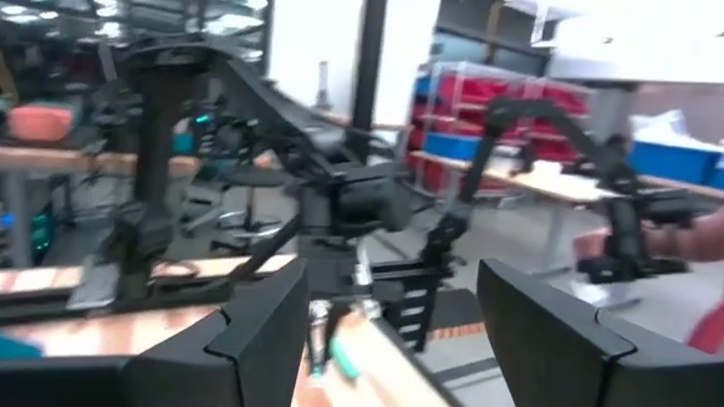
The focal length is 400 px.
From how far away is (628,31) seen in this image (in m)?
4.884

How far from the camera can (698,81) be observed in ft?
14.762

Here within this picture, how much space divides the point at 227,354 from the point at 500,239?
4.372 meters

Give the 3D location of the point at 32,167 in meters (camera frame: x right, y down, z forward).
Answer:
(-1.279, -0.140, 1.537)

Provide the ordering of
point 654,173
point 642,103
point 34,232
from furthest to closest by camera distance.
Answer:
point 642,103, point 654,173, point 34,232

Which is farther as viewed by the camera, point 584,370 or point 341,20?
point 341,20

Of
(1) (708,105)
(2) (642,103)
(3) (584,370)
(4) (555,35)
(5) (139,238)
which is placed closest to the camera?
(3) (584,370)

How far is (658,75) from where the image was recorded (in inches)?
188.10

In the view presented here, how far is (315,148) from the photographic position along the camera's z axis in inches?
17.35

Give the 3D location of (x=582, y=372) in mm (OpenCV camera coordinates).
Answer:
(36, 27, 65)

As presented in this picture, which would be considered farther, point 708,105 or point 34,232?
point 708,105

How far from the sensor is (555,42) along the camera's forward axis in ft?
17.727

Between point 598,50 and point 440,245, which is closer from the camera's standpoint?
point 440,245

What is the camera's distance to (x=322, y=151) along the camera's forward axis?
17.68 inches

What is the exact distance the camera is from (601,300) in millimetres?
2841

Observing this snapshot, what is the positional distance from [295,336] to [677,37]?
6115mm

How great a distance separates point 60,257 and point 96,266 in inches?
73.23

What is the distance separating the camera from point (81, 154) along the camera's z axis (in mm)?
1604

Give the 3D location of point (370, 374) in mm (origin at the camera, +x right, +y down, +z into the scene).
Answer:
(11, 235, 553)

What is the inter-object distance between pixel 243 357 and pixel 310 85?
5.016 meters

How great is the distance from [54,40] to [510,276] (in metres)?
4.717

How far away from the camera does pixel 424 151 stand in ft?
13.627

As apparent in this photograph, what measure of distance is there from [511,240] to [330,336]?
404.8cm
